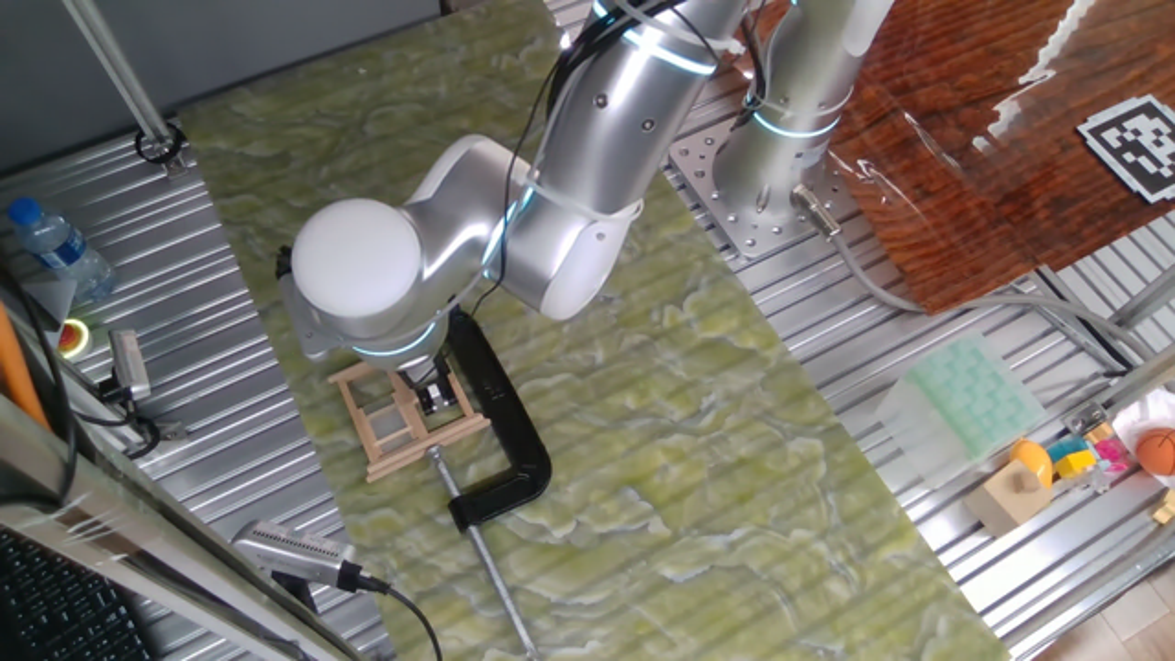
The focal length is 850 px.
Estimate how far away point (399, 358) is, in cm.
76.5
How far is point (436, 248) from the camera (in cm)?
64.8
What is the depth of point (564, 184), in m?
0.643
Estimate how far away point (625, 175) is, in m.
0.633
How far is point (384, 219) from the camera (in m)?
0.611
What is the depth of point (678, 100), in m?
0.606
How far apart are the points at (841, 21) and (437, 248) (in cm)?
54.3
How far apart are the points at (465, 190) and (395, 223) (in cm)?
7.8
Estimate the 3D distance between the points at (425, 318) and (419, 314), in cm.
2.0
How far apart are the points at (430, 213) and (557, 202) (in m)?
0.098
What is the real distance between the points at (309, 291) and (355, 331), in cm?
7.4
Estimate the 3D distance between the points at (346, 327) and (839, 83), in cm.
66.8
